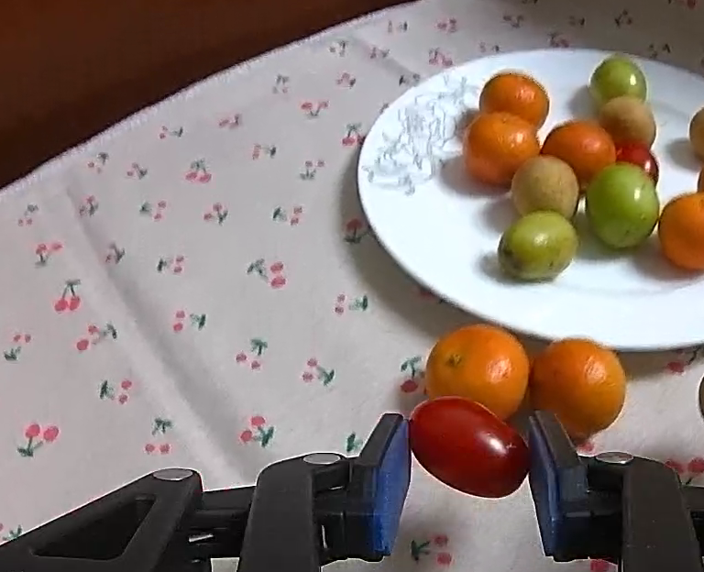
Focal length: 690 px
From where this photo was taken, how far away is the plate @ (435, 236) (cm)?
I'd say 26 centimeters.
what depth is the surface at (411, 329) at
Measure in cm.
The camera is 24 centimeters from the surface at (411, 329).
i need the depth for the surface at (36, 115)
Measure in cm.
Around 35 centimeters.
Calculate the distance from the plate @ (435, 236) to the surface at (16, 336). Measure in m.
Close to 0.18 meters.
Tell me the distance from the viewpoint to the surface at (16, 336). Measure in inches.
Roughly 10 inches from the viewpoint.
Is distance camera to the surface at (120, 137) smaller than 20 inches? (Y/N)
Y
